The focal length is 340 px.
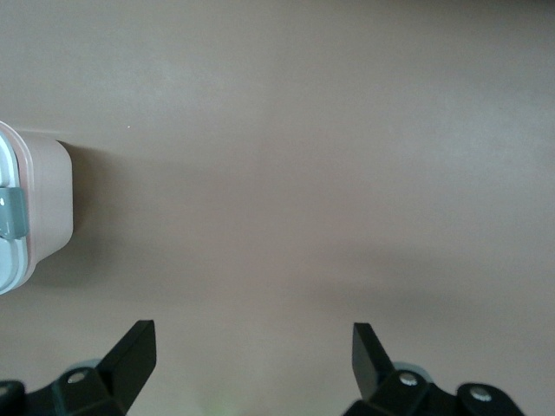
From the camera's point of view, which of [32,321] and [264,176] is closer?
[264,176]

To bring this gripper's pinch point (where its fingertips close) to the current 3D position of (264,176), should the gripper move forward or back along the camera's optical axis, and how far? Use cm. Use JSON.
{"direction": "forward", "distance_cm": 40.6}

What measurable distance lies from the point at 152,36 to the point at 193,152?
19.2 cm

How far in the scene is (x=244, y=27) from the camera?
20.80 inches

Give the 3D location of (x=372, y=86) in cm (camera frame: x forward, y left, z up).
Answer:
(54.4, -15.1, 20.1)

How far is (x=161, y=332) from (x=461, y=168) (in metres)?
0.61

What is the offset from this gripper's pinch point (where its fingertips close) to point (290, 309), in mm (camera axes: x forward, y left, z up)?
(448, -30, -124)

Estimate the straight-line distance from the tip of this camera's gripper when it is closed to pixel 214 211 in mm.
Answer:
432

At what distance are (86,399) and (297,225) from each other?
0.49 metres

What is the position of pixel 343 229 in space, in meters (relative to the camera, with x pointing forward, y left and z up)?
(0.586, -0.112, -0.035)

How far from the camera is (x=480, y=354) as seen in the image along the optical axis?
2.057ft

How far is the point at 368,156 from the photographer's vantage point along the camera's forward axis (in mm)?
564

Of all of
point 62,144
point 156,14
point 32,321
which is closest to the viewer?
point 156,14

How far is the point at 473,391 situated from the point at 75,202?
0.64 meters

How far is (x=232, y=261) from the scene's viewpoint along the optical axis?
596mm

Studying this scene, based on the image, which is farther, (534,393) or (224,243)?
(534,393)

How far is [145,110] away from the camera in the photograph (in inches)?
21.67

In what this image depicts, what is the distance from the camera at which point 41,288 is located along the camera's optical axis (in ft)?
1.98

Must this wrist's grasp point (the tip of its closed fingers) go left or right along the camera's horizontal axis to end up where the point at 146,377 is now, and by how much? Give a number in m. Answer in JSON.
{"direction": "left", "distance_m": 0.048}

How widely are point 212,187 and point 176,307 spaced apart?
0.23 m

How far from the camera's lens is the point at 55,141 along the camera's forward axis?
53.0 centimetres

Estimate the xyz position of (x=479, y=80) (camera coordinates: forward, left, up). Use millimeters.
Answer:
(543, -327, 211)

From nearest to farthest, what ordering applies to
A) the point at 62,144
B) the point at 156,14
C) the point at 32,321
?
the point at 156,14
the point at 62,144
the point at 32,321

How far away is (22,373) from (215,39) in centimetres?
70.9

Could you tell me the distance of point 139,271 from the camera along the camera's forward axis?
23.60 inches

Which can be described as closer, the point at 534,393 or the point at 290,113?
the point at 290,113

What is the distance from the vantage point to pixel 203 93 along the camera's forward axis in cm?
54.6
